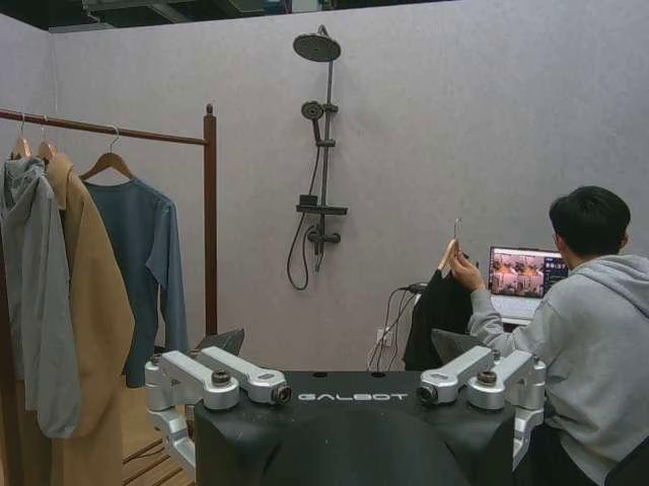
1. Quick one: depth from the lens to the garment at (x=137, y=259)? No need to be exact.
It's about 50 in away.
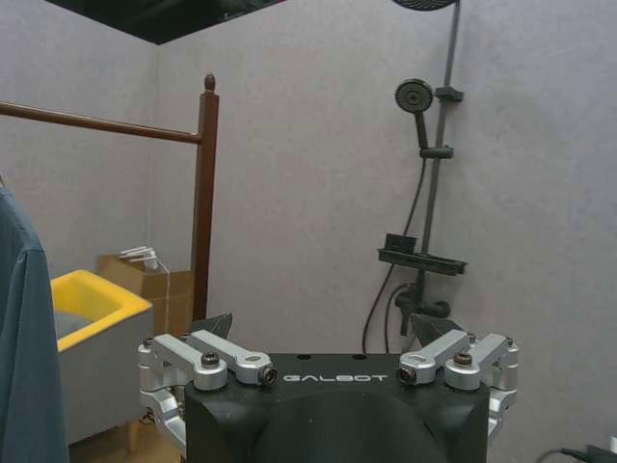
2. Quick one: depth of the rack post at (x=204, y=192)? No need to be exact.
It's about 35 in away.
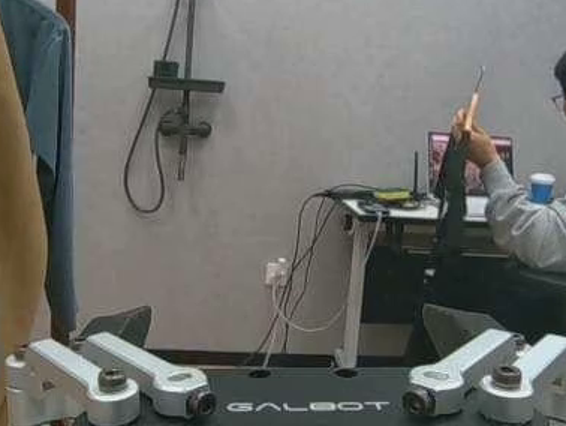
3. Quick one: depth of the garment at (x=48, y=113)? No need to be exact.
It's about 41 in away.
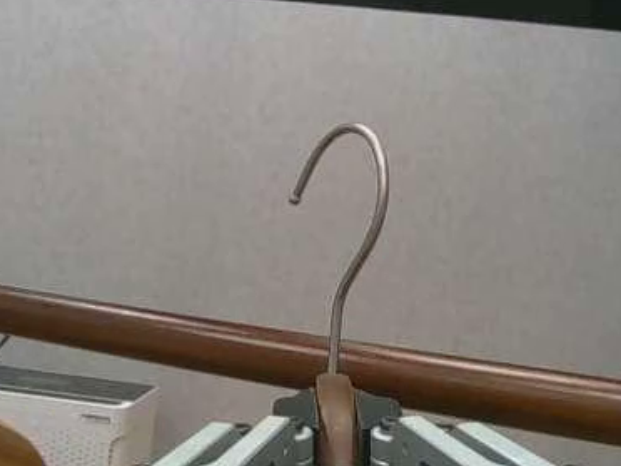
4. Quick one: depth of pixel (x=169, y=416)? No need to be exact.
It's about 74 in away.
